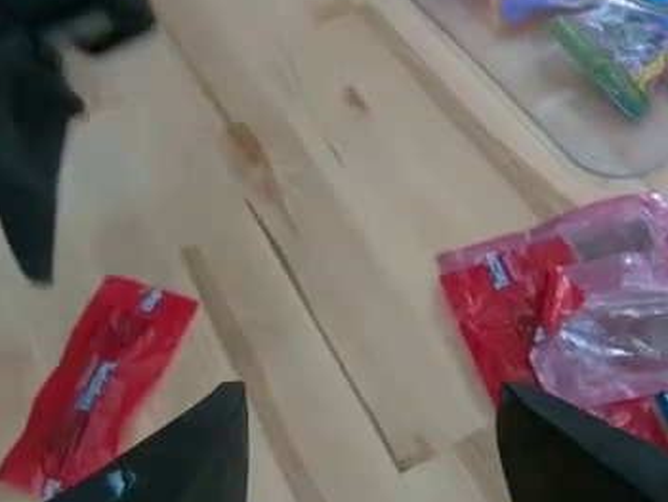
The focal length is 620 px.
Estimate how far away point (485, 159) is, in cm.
32.4
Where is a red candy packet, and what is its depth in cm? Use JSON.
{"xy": [128, 333], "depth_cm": 30.3}
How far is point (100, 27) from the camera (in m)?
0.227
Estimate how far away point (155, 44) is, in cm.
40.3
